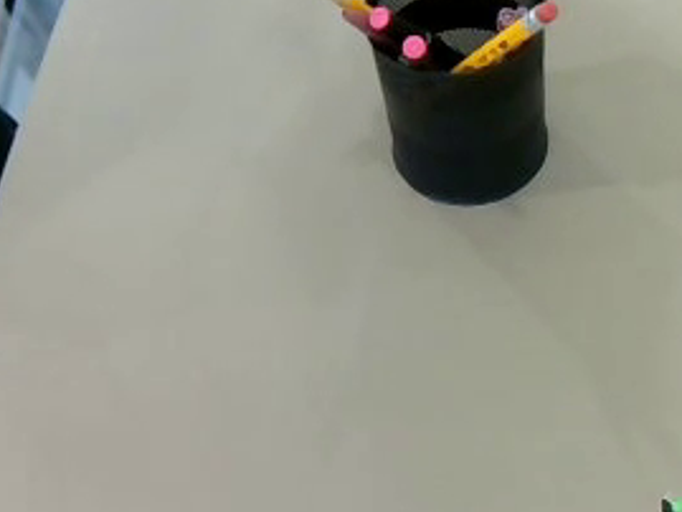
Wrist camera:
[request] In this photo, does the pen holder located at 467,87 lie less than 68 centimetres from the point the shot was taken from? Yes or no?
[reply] yes
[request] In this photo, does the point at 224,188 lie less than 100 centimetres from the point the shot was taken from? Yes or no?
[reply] yes
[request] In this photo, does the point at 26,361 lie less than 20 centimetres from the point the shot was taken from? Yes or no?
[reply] no
